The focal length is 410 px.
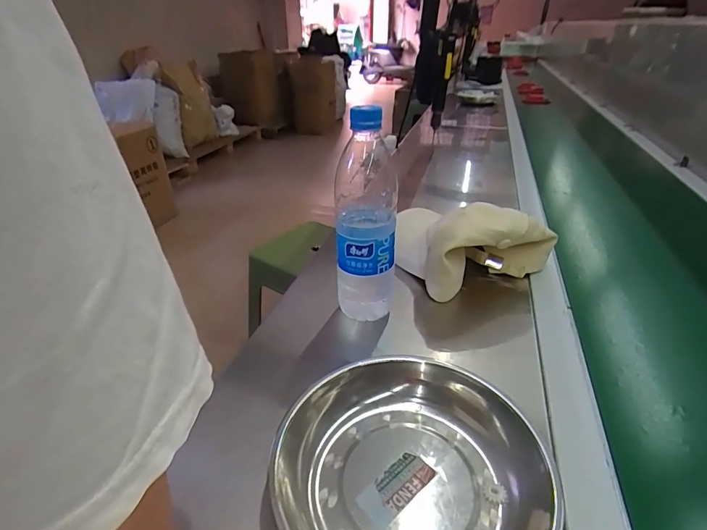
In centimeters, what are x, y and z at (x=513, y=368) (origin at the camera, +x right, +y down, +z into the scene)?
(21.4, 13.8, 54.3)

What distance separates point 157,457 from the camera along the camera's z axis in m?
0.17

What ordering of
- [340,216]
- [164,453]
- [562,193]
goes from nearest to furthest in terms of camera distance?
[164,453] < [340,216] < [562,193]

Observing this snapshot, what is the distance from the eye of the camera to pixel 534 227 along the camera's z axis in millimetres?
494

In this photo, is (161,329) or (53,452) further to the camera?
(161,329)

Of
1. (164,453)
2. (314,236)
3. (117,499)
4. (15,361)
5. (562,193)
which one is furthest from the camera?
(314,236)

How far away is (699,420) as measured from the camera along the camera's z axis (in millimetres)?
603

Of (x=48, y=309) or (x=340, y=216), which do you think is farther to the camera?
(x=340, y=216)

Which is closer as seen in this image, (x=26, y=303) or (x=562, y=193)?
(x=26, y=303)

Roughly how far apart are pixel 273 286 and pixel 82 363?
97.7 cm

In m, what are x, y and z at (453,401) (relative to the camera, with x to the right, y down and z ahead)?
(0.079, 0.108, 0.322)

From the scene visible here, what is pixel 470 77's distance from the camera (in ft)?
7.22

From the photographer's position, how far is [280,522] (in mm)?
244

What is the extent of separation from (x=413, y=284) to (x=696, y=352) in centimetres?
42.2

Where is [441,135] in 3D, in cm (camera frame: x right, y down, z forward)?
(59.0, -87.1, 272.9)

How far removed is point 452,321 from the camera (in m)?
0.58

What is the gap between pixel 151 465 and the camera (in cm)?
17.2

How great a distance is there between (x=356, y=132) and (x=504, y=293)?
0.32 metres

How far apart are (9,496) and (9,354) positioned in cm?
4.7

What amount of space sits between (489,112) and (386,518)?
1.75 meters

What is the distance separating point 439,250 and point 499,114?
144.8 cm

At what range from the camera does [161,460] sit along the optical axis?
177 millimetres

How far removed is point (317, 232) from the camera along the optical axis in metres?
1.22
